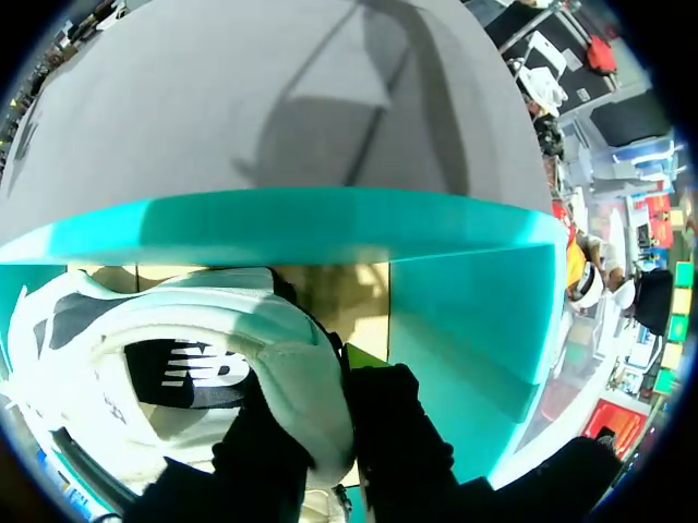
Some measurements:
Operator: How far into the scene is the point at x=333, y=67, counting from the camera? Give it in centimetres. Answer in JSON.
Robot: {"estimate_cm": 17}
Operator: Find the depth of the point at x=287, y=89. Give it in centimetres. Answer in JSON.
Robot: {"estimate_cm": 17}
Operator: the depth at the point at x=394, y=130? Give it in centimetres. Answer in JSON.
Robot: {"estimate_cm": 18}
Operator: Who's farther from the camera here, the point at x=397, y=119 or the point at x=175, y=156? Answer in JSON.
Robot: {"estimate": "point at x=397, y=119"}
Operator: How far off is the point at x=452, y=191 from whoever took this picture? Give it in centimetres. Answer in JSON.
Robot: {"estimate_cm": 19}
